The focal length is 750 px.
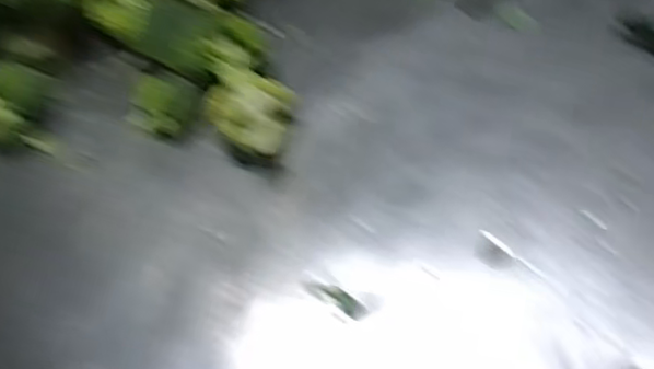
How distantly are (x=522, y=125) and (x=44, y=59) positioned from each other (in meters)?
0.419

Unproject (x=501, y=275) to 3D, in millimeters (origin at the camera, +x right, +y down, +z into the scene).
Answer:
(128, 66, 536)

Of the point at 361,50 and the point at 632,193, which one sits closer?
the point at 632,193

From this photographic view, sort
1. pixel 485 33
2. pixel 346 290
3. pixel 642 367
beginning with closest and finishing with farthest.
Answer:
1. pixel 642 367
2. pixel 346 290
3. pixel 485 33

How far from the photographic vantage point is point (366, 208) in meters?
0.577

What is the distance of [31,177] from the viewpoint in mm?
647

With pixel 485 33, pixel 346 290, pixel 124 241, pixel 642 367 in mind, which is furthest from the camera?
pixel 485 33

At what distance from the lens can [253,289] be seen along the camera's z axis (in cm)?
55.5

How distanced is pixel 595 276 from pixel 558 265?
1.08 inches

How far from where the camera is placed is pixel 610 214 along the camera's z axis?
21.30 inches

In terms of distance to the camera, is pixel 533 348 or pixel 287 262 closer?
pixel 533 348

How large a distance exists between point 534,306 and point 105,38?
44.5 centimetres

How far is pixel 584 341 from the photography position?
49.8cm

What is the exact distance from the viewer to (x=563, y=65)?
24.38 inches

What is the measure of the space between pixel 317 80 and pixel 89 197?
8.22 inches

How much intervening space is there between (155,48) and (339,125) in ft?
0.618

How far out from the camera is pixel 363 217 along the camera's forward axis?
0.574 m

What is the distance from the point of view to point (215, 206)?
0.599 metres

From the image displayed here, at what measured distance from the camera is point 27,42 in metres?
0.688

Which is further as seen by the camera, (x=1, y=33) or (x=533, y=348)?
(x=1, y=33)

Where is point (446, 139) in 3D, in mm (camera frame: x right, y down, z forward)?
(99, -36, 603)

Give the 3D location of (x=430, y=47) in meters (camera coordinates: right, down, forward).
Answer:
(0.093, -0.121, 0.659)

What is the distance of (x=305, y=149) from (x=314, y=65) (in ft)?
0.300
